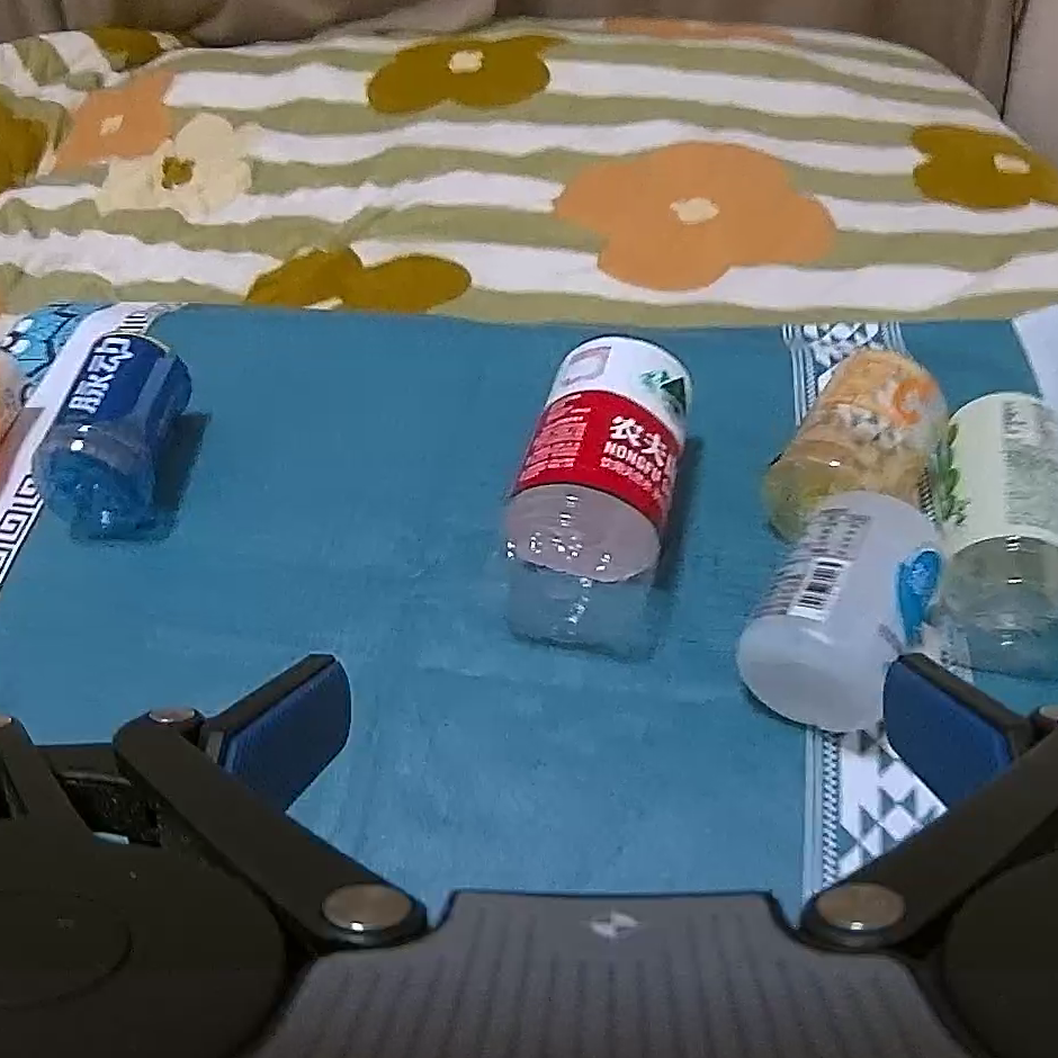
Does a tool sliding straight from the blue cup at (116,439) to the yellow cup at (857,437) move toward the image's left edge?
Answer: no
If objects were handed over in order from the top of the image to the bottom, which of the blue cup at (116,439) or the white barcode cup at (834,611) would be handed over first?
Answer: the blue cup
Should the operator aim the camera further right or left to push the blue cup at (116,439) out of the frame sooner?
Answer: right
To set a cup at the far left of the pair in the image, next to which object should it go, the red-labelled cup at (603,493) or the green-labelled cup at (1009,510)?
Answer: the red-labelled cup
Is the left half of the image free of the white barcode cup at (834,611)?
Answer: yes
